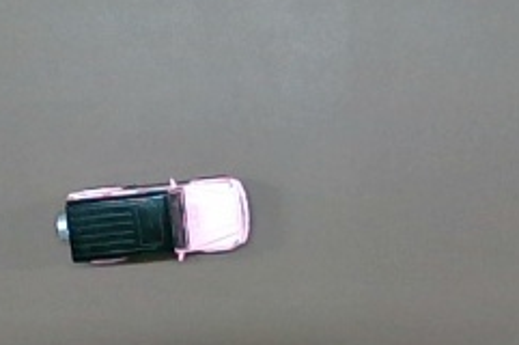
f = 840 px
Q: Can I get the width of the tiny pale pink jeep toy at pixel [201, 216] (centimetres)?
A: 4.8cm wide.
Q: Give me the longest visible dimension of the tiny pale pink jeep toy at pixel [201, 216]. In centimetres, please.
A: I'd say 13.2cm.
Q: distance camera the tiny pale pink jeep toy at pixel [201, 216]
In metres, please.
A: 0.579m or so.
